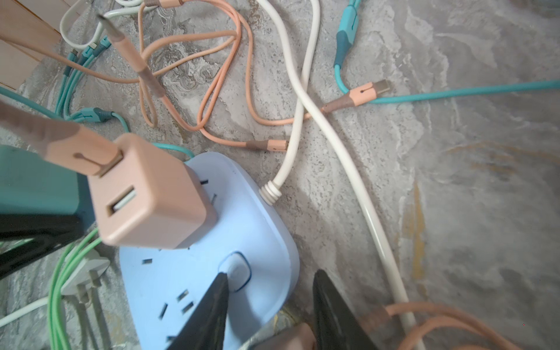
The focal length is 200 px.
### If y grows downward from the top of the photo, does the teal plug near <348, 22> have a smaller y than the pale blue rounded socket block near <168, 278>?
Yes.

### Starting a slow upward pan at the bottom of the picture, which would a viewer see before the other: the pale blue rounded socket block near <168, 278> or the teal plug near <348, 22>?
The pale blue rounded socket block.

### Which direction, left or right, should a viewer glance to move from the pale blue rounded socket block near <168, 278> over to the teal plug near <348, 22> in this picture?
Right.

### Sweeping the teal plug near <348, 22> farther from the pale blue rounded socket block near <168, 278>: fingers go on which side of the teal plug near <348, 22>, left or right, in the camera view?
Left.

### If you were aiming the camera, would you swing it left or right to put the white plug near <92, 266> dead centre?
Left.

